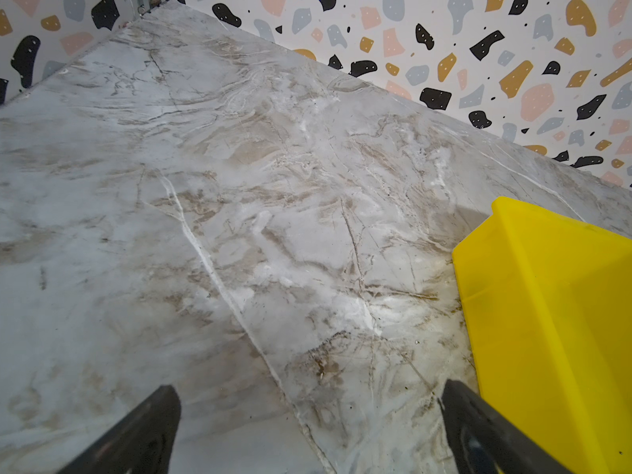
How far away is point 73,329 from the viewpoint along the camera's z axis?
16.5 cm

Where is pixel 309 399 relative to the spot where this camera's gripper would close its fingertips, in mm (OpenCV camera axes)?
(-3, 51, 89)

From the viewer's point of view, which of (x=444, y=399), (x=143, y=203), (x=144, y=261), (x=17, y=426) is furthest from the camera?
(x=143, y=203)

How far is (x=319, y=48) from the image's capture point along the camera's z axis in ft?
1.587

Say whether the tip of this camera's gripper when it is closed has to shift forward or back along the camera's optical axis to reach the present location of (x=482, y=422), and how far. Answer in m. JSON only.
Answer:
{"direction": "back", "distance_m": 0.020}

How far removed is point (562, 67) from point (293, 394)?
62.3cm

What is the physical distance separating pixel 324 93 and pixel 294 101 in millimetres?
64

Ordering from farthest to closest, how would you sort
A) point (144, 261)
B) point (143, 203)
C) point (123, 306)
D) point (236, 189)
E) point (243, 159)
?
point (243, 159), point (236, 189), point (143, 203), point (144, 261), point (123, 306)

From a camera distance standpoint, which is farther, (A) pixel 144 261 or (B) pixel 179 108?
(B) pixel 179 108

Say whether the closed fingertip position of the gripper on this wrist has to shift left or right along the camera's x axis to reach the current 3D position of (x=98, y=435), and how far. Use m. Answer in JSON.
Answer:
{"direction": "left", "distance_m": 0.119}

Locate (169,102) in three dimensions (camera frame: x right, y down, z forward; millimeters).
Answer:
(-167, -142, 306)

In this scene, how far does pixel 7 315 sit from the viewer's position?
160mm

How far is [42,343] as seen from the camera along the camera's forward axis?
0.157 metres

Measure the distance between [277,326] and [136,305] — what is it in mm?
100

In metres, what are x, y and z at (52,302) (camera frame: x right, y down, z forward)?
(-0.173, 0.040, 0.170)

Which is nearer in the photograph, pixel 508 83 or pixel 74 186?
pixel 74 186

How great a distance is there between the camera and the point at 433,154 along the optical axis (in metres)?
0.408

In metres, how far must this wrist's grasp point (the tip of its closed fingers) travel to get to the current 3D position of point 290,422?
0.100

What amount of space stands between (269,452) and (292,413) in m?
0.024

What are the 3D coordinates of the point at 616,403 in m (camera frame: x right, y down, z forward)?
(0.287, 0.148, 0.250)

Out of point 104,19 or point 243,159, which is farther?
point 104,19

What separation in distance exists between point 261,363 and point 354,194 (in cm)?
19.7

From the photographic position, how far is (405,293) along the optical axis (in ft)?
0.831

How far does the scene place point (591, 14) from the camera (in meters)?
0.409

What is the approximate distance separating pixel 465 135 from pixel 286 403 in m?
0.489

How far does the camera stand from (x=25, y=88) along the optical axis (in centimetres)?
31.4

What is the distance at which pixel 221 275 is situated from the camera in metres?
0.212
